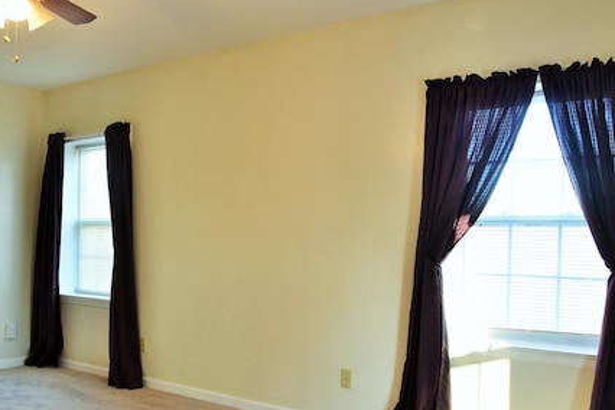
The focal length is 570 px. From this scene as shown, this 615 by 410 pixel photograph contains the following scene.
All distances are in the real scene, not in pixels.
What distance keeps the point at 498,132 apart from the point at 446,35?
2.19 ft

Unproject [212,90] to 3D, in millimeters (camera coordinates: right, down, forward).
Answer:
(-694, -834, 4192)

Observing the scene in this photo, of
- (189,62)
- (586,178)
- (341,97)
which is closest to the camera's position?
(586,178)

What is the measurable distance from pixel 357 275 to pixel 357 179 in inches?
22.9

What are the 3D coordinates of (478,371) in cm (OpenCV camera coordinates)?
(93, 92, 319)

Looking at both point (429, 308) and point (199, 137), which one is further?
point (199, 137)

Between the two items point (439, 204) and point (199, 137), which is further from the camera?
point (199, 137)

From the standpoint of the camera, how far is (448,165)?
3220 mm

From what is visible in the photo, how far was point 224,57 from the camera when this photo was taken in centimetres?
415

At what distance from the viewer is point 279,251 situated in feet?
12.5

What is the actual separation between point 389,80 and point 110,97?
248 centimetres

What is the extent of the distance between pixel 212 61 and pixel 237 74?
0.26 metres

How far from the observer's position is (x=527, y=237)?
10.4ft

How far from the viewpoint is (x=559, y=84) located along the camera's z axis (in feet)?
9.88

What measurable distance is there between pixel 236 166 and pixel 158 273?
1.10 metres

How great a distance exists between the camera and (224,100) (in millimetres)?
4133

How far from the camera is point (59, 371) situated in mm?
4731

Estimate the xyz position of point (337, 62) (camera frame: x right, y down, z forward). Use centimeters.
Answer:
(18, -88, 370)

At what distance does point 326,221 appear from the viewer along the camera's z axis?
3.65 m

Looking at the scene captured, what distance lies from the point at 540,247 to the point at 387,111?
1137 millimetres

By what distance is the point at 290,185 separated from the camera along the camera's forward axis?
12.5 feet

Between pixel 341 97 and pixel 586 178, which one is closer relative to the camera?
pixel 586 178

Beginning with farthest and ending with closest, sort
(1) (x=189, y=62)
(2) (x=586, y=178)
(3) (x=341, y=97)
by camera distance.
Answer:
(1) (x=189, y=62)
(3) (x=341, y=97)
(2) (x=586, y=178)
